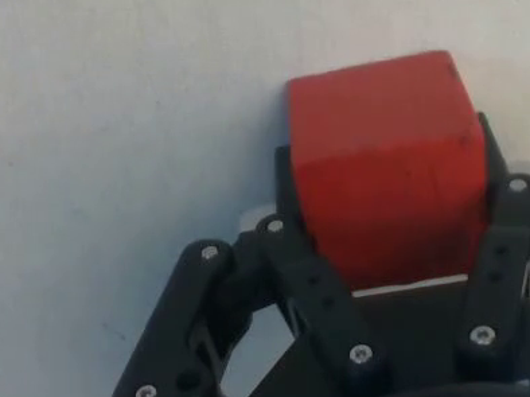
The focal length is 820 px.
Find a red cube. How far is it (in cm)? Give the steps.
Pixel: (381, 132)
Edge pixels: (295, 189), (486, 156)
Span in pixels = sqrt((486 - 295)**2 + (189 - 156)**2) = 194 px
Actual span ~ 4.7 cm
Distance = focal length * actual span / span in pixels = 820 * 4.7 / 194 = 19.9 cm
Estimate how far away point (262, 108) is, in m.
0.254
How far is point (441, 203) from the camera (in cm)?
20.4
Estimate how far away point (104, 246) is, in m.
0.282
